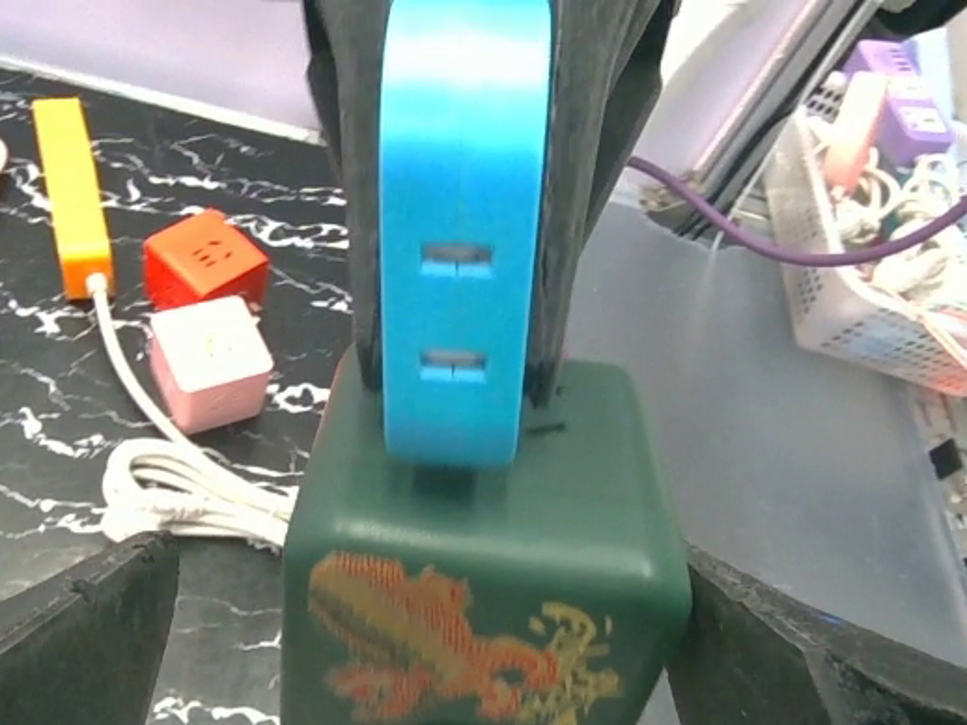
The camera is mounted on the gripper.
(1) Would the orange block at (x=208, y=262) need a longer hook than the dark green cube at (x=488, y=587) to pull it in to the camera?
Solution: yes
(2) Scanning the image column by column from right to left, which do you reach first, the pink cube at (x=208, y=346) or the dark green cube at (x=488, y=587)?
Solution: the dark green cube
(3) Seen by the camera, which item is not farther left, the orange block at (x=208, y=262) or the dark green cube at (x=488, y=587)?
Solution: the dark green cube
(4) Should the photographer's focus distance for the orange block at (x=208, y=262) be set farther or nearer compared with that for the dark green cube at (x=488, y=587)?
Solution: farther
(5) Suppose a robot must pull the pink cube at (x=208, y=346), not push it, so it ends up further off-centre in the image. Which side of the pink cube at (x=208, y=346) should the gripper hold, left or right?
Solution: left
